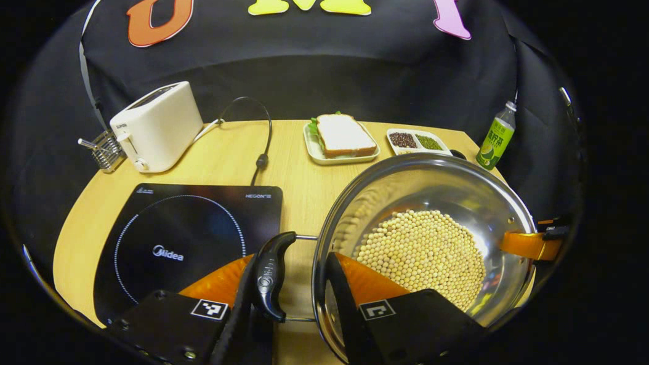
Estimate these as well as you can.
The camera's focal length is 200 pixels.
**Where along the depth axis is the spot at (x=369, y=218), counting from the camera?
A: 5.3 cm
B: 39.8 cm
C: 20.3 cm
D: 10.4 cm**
C

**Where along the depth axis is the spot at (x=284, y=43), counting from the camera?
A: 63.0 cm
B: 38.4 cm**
B

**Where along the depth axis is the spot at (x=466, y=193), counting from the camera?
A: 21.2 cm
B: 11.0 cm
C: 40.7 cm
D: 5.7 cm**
A

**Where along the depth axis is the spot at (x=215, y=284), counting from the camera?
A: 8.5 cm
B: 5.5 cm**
A

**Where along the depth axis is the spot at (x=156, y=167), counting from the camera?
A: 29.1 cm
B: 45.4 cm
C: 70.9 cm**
A

